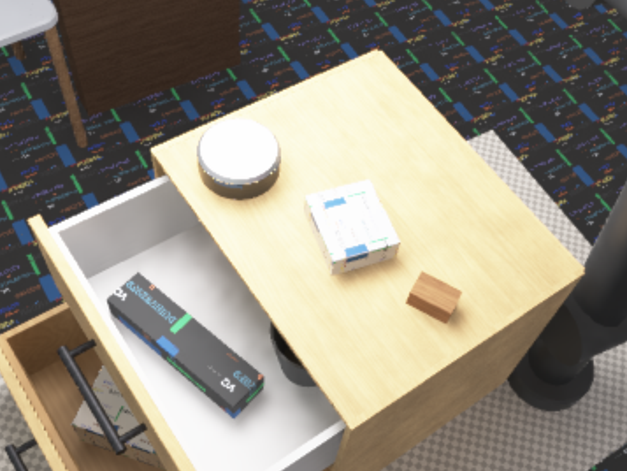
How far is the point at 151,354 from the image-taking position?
0.866m

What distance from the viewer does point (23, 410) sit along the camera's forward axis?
836 mm

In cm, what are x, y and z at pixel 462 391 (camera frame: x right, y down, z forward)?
(17.4, 18.1, 88.9)

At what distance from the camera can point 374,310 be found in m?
0.749

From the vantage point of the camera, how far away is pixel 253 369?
2.709 ft

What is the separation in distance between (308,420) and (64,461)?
0.853 feet

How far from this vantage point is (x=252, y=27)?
98.42 inches

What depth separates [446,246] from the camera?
794 mm

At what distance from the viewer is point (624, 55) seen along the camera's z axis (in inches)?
101.10

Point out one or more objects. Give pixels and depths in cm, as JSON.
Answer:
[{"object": "box", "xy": [350, 227], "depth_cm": 76.3}, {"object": "block", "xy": [434, 297], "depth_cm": 73.5}, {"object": "can", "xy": [239, 159], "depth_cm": 79.1}]

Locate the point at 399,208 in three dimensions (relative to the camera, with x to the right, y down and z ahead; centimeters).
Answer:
(9.1, -2.9, 81.6)

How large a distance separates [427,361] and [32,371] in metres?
0.535

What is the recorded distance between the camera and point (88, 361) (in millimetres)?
1014
